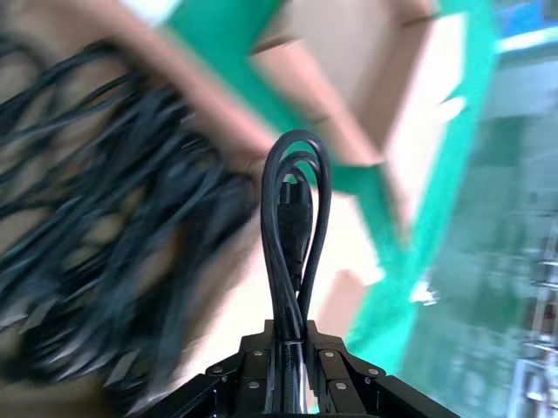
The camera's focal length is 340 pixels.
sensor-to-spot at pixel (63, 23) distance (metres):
0.21
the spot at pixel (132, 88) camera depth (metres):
0.24
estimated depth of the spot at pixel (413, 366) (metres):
2.25
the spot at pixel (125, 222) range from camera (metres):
0.23
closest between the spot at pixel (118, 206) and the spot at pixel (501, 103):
spot at pixel (118, 206)
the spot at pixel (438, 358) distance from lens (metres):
2.51
